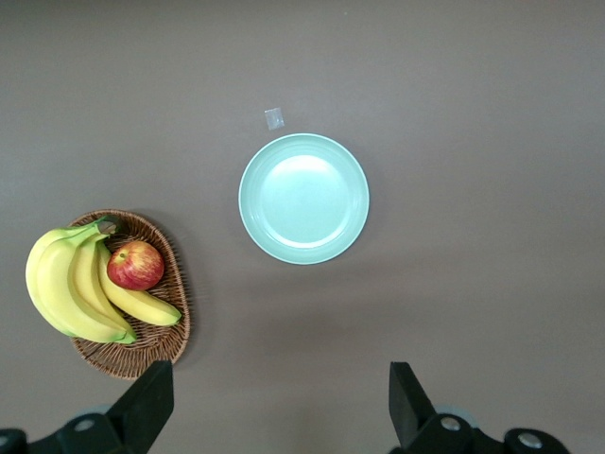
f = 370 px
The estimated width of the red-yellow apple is 2.9 inches.
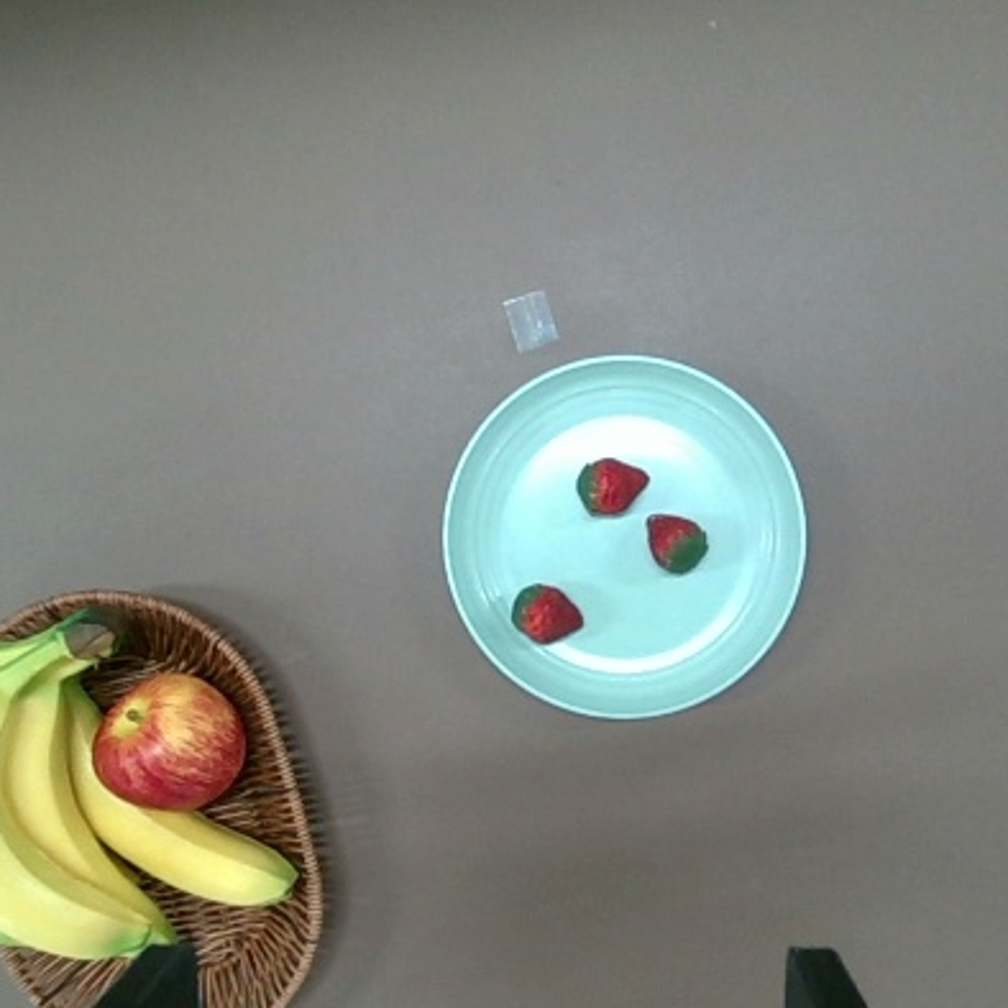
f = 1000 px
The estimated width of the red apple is 2.9 inches.
